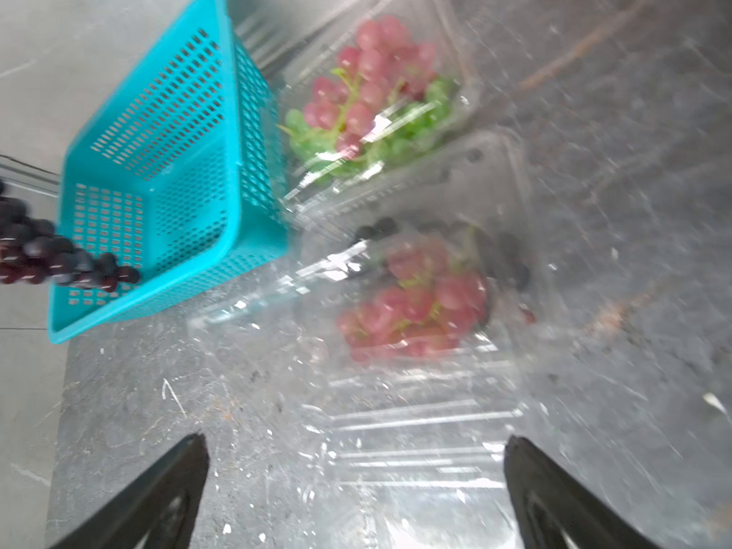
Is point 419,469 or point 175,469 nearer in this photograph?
point 175,469

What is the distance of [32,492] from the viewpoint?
552 mm

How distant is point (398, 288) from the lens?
232mm

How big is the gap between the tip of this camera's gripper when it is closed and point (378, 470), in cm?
18.4

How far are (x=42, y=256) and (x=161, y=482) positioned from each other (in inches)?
13.22

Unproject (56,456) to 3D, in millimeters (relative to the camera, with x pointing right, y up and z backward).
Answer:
(-544, -299, -529)

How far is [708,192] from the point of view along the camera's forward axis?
7.17 inches

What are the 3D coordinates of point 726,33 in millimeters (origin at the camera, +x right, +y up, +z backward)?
(215, 134, -189)

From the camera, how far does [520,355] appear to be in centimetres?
21.5

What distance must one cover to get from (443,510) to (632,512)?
0.111 meters

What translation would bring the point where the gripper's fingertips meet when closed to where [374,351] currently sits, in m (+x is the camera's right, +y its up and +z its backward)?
(0.008, -0.007, -0.152)

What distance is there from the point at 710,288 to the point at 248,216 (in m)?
0.298

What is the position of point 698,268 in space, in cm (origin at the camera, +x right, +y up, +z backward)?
(19.0, 0.3, -17.9)

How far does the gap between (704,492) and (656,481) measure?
0.74 inches

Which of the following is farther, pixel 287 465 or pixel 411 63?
pixel 287 465

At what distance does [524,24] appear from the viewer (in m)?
0.246

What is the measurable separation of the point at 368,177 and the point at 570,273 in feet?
0.499

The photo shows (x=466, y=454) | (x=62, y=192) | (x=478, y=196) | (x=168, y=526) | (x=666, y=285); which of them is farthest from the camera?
(x=62, y=192)

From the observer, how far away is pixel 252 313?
345mm

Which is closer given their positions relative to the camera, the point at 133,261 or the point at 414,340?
the point at 414,340

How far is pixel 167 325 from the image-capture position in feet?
1.383

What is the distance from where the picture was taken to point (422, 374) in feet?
0.804

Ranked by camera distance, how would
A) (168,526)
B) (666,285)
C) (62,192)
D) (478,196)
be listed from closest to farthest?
(168,526)
(666,285)
(478,196)
(62,192)

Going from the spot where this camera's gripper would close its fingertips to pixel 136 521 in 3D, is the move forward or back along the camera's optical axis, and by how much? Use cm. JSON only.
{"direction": "back", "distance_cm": 3.7}

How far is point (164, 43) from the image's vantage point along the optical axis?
0.319 metres

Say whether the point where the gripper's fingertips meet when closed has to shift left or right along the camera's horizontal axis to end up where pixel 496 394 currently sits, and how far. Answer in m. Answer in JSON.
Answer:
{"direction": "right", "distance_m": 0.093}

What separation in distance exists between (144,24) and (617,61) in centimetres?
48.8
